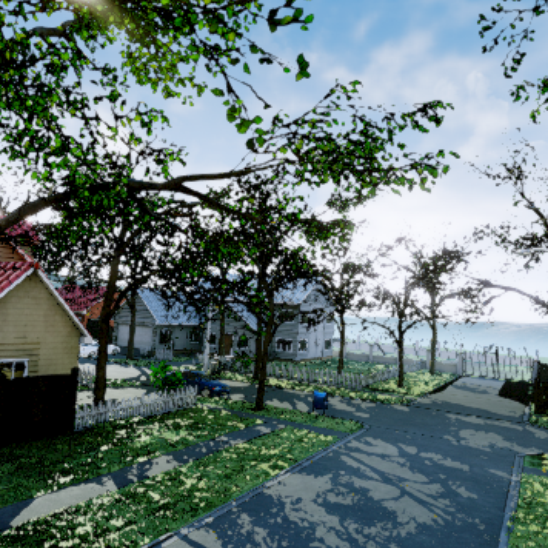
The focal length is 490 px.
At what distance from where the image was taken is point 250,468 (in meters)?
16.9

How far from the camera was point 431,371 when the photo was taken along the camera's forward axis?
50865 mm

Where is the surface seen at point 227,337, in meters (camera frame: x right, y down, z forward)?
(-4.95, 6.80, 51.84)

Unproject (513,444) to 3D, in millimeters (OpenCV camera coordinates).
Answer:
(11394, 8128, 23369)

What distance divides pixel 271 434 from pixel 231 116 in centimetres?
1880

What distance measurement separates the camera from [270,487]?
15445mm

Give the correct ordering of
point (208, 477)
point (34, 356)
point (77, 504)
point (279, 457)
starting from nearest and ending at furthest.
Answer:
1. point (77, 504)
2. point (208, 477)
3. point (279, 457)
4. point (34, 356)

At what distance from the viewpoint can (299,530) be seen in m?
12.4

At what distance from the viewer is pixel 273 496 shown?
48.0 feet

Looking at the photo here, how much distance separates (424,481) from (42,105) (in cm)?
1623

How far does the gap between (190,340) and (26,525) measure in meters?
43.5

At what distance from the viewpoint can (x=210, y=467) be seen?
16.4 meters

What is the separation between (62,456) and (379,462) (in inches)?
450

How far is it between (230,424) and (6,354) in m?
10.0

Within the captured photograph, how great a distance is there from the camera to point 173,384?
25.2 metres

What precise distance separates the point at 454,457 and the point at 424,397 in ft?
53.3

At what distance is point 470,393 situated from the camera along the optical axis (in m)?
40.0

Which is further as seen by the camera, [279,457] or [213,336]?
[213,336]

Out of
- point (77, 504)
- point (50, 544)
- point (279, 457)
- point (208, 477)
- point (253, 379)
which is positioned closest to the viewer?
point (50, 544)

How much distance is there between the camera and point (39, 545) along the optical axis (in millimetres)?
10601

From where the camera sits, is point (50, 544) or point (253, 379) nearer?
point (50, 544)

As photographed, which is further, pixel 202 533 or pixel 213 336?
pixel 213 336

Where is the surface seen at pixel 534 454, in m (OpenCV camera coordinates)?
(11.49, 8.00, 21.62)
